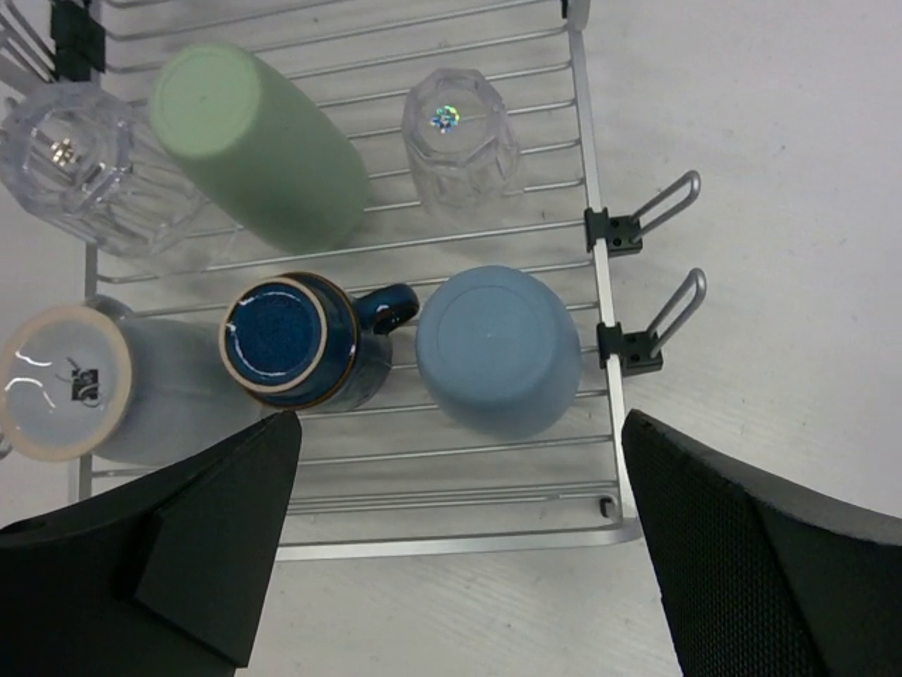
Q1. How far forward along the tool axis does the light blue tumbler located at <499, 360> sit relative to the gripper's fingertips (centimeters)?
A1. Approximately 3.9 cm.

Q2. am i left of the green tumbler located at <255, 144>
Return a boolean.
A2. False

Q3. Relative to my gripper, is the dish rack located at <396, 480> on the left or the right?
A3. I'm going with left.

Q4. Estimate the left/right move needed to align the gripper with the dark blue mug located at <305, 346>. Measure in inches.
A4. Just about 2.6 in to the left.

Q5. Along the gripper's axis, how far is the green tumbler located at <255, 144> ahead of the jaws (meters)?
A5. That'd be 0.130 m.

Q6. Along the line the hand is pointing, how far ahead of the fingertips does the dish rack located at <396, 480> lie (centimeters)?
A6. About 7.6 cm.

